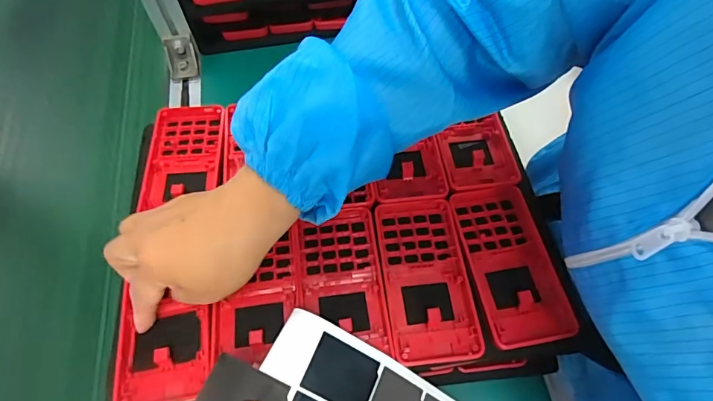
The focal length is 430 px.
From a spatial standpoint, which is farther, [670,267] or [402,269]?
[402,269]

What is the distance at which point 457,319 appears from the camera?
0.318 m

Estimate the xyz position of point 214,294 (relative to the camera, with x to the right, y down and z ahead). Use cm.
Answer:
(-9.1, 6.0, 27.6)

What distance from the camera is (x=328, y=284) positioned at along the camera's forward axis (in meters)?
0.331

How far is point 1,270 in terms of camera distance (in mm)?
575

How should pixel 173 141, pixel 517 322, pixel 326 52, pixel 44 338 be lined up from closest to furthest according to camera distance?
pixel 326 52
pixel 517 322
pixel 173 141
pixel 44 338

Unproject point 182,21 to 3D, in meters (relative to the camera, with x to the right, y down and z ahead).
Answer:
(-0.217, -0.222, 0.520)

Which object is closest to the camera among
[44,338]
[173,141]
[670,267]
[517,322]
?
[670,267]

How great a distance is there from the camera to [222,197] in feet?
0.886

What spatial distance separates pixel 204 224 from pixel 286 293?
0.095 metres

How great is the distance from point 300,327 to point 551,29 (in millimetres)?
232

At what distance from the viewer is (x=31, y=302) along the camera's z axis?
0.594 metres

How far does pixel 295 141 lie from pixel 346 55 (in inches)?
2.36

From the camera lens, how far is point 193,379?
11.51 inches

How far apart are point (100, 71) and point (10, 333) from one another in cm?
38.9

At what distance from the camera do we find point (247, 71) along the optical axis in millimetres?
577

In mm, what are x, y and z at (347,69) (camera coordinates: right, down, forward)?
(-5, -76, 244)

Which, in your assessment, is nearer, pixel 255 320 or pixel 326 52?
pixel 326 52

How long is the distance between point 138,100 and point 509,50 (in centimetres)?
51.3

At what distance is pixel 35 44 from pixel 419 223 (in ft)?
2.370

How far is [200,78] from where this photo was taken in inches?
21.56

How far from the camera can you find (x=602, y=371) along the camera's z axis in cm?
33.5

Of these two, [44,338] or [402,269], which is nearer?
[402,269]
